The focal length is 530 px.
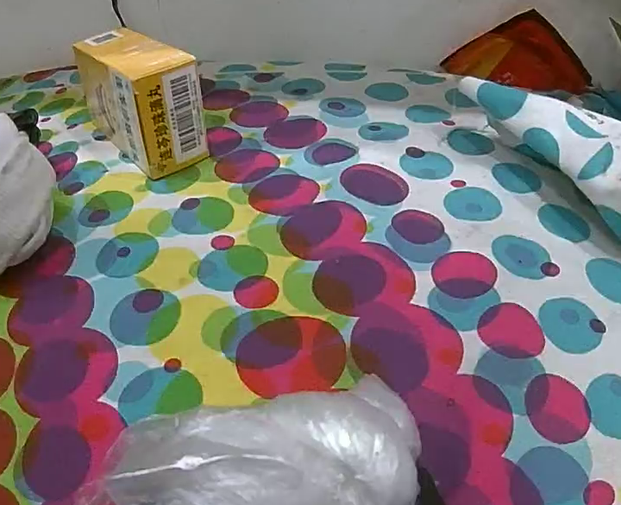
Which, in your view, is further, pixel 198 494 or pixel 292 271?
pixel 292 271

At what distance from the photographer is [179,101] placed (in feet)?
0.700

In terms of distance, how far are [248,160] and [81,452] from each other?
150 mm

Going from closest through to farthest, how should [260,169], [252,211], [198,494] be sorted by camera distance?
[198,494]
[252,211]
[260,169]

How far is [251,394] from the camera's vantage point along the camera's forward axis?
144 millimetres

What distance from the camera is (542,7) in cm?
28.2

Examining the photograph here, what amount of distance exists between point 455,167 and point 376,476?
17.0cm

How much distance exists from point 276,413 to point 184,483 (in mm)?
24

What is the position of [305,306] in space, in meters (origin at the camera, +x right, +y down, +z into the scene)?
(-0.002, 0.017, 0.169)

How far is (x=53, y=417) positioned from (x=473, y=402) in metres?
0.123

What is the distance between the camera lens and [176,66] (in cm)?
20.4

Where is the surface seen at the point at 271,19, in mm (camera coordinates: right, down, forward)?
(-23, -150, 317)

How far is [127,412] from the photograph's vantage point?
14.0cm

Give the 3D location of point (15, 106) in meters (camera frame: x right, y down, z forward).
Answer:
(-0.197, -0.107, 0.312)

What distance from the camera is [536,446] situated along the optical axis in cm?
12.9

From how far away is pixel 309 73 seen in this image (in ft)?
1.028

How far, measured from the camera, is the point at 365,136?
252mm

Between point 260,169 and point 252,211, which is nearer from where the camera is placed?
point 252,211

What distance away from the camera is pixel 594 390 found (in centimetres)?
14.3

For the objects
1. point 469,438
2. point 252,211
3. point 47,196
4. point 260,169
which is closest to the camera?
point 469,438

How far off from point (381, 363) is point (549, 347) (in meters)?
0.056

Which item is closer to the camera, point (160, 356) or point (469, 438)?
point (469, 438)

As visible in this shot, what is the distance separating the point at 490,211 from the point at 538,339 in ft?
0.220
